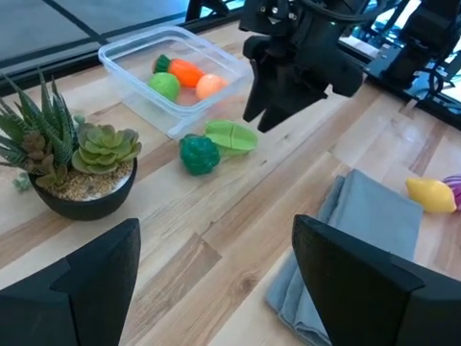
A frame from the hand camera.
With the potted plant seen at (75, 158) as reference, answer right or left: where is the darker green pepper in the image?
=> right
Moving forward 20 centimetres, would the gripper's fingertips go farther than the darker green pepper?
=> nope
